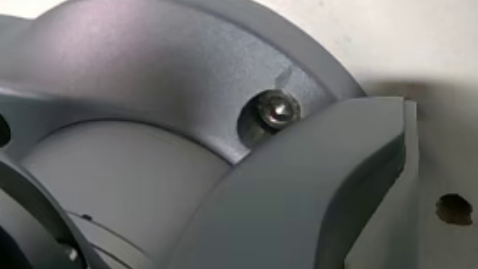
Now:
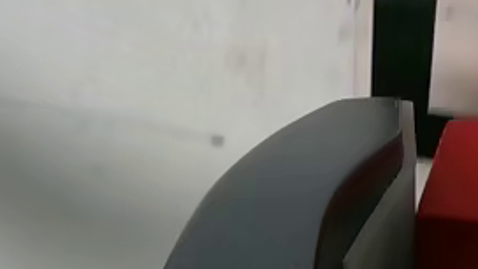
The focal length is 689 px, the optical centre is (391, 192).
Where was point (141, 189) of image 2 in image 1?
out of view
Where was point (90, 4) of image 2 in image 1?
out of view
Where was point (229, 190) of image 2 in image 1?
on the gripper
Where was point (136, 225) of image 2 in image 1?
out of view
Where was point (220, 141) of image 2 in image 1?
out of view
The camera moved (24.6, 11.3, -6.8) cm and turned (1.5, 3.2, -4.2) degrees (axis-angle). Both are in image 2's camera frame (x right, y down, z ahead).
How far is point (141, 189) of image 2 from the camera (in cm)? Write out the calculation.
Match in image 1: out of view, so can't triangulate
Estimated depth ≈ 25.3 cm
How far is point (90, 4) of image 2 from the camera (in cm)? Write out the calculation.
Match in image 1: out of view, so can't triangulate
Estimated depth ≈ 21.7 cm
